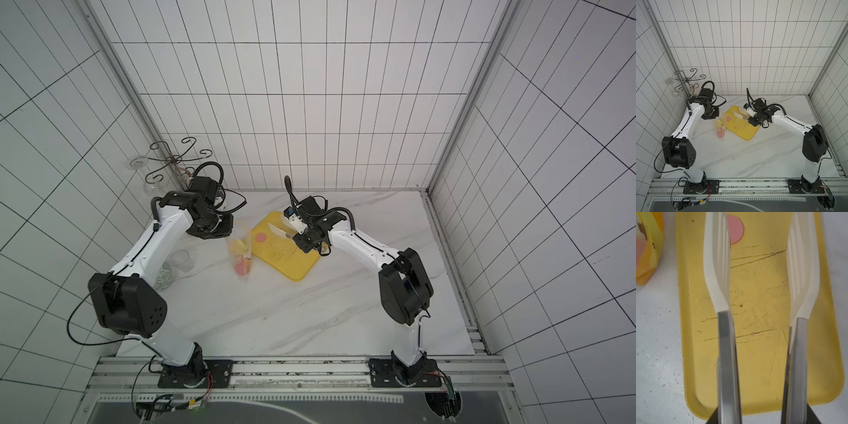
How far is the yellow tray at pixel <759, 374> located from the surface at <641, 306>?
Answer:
Approximately 20cm.
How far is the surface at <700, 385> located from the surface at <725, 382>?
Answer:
Approximately 18cm.
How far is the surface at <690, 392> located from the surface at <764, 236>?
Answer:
Approximately 24cm.
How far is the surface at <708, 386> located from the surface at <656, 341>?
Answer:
Approximately 10cm.
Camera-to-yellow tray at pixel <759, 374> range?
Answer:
21cm.
